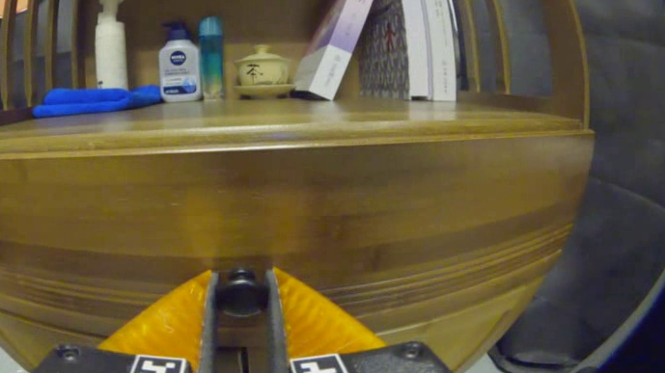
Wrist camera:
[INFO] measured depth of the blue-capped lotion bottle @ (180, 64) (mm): 365
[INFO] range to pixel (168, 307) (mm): 100
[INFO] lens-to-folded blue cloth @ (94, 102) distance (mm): 259
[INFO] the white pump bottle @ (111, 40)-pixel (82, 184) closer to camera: pixel (82, 184)
